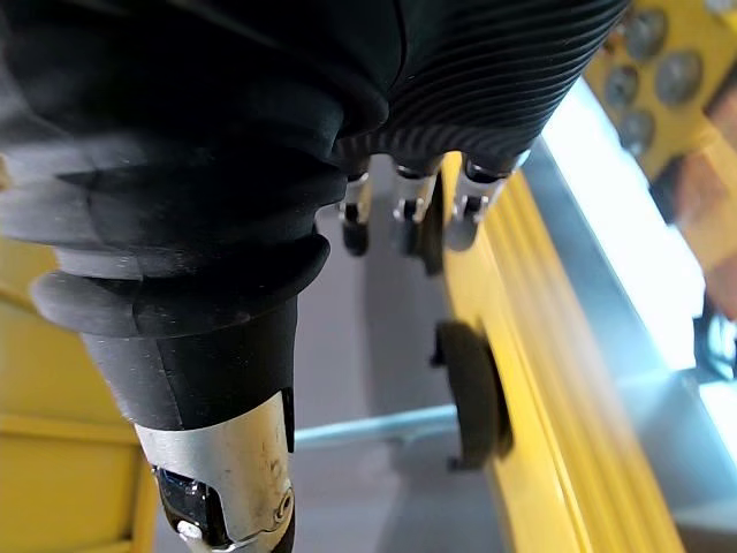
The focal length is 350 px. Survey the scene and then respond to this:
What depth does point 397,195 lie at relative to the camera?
0.161m

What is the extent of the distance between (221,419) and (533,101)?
9.6 centimetres

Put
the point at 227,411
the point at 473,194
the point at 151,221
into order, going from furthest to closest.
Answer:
1. the point at 473,194
2. the point at 227,411
3. the point at 151,221

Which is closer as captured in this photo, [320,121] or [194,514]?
[320,121]

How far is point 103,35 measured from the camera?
35mm

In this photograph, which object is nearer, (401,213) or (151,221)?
(151,221)

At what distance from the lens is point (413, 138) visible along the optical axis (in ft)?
0.283

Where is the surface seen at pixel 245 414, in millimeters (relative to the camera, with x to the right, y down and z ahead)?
(-25, 26, 73)

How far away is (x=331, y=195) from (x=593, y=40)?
0.059 metres

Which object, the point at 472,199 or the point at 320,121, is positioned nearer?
the point at 320,121

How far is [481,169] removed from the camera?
0.127m

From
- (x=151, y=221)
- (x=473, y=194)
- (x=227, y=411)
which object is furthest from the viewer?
(x=473, y=194)

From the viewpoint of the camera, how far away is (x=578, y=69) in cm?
7.4

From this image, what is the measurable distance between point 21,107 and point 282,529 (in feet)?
0.341

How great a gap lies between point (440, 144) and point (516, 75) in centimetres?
2.5

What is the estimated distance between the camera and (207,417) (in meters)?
0.070

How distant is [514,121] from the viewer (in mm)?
83

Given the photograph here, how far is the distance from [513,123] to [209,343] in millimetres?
83

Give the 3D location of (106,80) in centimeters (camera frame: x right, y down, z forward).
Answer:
(-2.8, -2.3, 3.7)

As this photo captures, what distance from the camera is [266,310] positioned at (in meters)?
0.060

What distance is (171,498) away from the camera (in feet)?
0.261

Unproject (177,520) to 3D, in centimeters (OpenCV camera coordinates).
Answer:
(-4.3, 5.4, 8.1)
